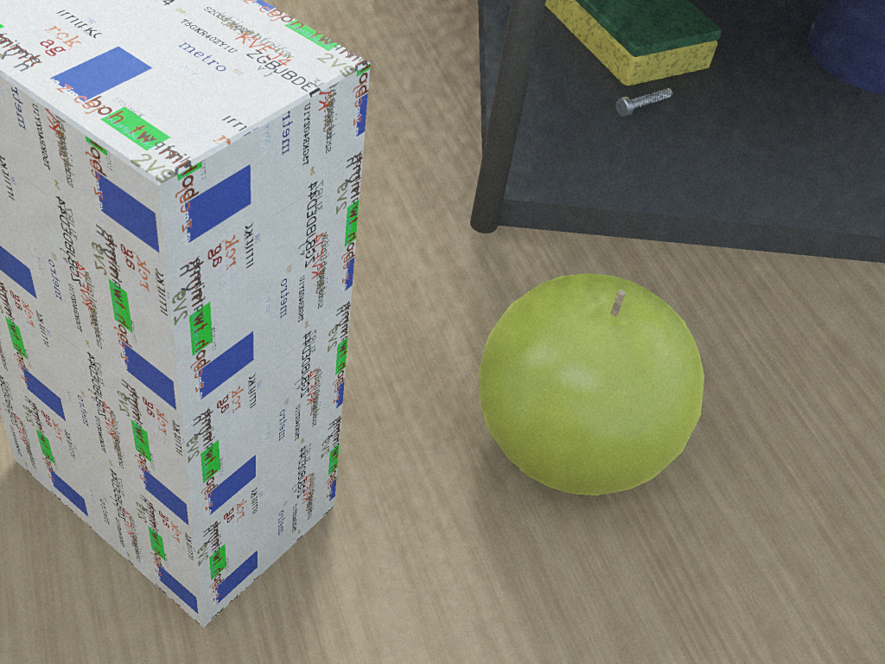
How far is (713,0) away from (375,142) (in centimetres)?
24.1

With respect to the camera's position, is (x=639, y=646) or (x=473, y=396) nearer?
(x=639, y=646)

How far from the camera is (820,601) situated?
1.221ft

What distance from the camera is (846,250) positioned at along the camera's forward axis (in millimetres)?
496

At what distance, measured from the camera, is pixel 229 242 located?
0.759ft

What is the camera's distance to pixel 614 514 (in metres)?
0.39

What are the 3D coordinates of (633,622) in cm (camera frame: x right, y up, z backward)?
(6.5, -9.9, -35.8)

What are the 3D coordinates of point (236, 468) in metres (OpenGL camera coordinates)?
(-0.058, -0.038, -0.294)

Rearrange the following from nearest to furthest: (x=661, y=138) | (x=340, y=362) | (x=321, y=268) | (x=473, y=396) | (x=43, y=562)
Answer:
(x=321, y=268) → (x=340, y=362) → (x=43, y=562) → (x=473, y=396) → (x=661, y=138)

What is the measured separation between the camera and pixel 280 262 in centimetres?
25.3

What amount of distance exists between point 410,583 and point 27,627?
123 millimetres

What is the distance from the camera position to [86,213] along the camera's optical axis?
0.748ft

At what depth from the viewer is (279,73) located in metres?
0.23

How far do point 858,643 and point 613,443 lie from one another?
11.5 centimetres

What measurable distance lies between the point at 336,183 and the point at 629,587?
191 mm

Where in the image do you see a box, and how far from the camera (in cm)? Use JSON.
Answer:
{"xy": [178, 275], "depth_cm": 22.3}

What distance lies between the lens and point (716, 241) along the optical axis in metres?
0.49

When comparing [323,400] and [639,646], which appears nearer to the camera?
[323,400]
